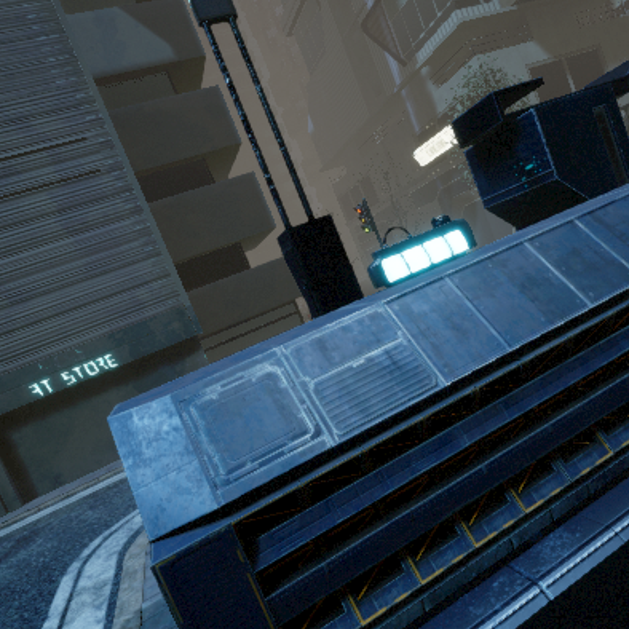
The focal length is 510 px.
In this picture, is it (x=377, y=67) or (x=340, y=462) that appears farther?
(x=377, y=67)

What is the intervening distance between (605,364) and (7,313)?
501 inches

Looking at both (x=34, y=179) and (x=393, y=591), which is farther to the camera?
(x=34, y=179)

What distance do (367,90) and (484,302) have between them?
36.7 meters

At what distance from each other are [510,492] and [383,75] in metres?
35.6

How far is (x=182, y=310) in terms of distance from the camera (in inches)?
537

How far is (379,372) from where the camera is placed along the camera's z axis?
153 inches

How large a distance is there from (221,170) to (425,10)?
18567 millimetres

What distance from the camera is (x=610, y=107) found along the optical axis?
7354 mm

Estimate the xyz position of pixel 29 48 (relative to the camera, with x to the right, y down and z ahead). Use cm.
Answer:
(-683, -642, 1299)

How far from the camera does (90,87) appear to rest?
43.3ft

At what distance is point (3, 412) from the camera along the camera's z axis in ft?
40.7

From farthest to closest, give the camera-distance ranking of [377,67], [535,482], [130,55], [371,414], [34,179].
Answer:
[377,67], [130,55], [34,179], [535,482], [371,414]

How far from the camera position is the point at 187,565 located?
3160mm

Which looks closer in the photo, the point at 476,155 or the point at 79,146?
the point at 476,155

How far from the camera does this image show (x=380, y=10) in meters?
33.1

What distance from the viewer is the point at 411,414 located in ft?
12.3

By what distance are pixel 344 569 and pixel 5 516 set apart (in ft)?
38.2

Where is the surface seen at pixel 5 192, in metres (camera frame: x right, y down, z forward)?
(-7.23, -2.87, 12.68)

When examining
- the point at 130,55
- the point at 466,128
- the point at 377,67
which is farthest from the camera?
the point at 377,67

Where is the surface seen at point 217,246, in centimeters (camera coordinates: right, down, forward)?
(-308, -220, 1698)

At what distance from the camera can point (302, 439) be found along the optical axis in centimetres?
358

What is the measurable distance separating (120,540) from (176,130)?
1315 cm
